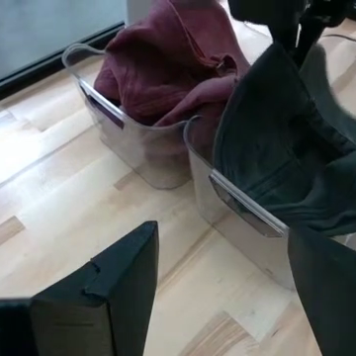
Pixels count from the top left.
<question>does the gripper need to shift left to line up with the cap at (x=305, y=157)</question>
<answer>no</answer>
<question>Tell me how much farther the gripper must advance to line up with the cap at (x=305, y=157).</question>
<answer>21.3 cm</answer>
